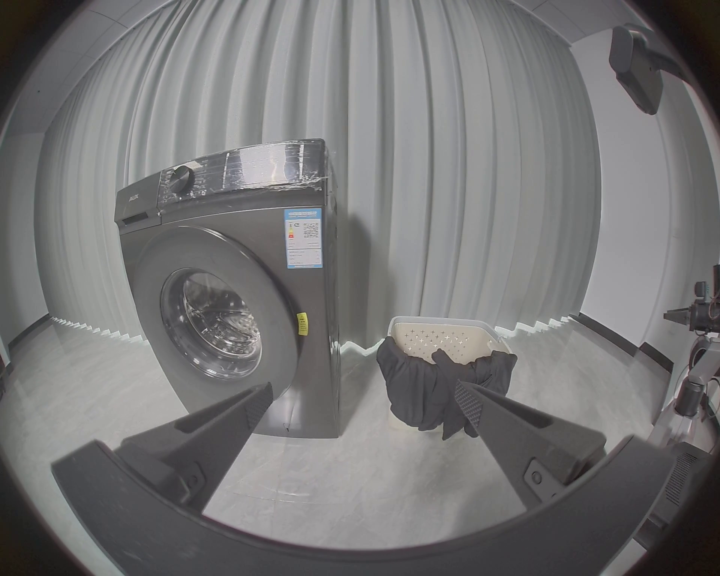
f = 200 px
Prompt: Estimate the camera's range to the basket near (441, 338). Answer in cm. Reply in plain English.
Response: The z-distance from the camera to the basket near (441, 338) is 71.9 centimetres.

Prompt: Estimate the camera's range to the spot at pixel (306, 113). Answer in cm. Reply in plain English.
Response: The z-distance from the camera to the spot at pixel (306, 113) is 69.4 centimetres.

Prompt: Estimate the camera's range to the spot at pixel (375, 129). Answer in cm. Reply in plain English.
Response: The z-distance from the camera to the spot at pixel (375, 129) is 70.2 centimetres.

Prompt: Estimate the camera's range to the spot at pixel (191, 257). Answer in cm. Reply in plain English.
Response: The z-distance from the camera to the spot at pixel (191, 257) is 31.1 centimetres.

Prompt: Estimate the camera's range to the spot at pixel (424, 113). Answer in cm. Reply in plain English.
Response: The z-distance from the camera to the spot at pixel (424, 113) is 68.3 centimetres.

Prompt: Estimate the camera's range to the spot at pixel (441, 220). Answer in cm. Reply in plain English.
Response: The z-distance from the camera to the spot at pixel (441, 220) is 90.9 centimetres.

